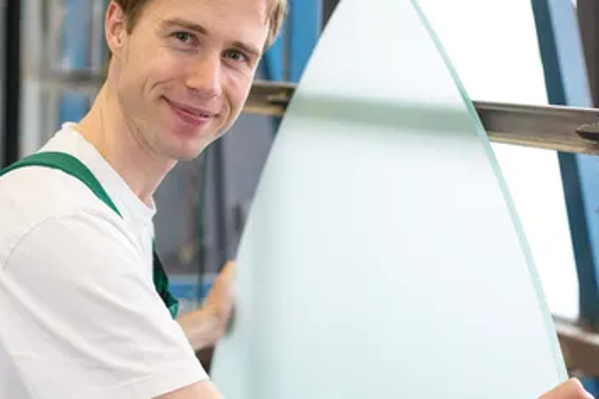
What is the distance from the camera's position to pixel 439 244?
1110 millimetres

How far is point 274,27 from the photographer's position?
120 cm

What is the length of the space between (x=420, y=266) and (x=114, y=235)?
13.6 inches

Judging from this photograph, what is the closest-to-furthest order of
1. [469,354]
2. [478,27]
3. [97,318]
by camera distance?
[97,318] < [469,354] < [478,27]

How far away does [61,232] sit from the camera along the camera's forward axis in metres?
0.93

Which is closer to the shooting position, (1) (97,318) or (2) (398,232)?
(1) (97,318)

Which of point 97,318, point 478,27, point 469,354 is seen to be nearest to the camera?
point 97,318

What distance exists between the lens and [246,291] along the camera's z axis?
1.45 meters

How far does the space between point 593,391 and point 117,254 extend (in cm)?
90

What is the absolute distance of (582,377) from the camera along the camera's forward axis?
1568 mm

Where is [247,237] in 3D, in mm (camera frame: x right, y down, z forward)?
(-69, 51, 1459)

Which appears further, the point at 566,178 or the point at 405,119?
the point at 566,178

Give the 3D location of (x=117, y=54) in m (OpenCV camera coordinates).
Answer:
(-0.19, -0.15, 1.15)

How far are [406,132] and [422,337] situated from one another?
0.22m

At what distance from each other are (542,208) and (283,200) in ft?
1.28

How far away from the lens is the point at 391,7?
4.01ft

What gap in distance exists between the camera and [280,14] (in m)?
1.19

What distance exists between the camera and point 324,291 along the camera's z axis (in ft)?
4.29

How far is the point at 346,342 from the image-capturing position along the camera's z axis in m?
1.26

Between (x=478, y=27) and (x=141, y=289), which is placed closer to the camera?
(x=141, y=289)

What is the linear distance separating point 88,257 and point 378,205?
40 centimetres

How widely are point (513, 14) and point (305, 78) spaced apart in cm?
28

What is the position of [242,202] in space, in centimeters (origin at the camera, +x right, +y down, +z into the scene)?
(-10, 0, 194)
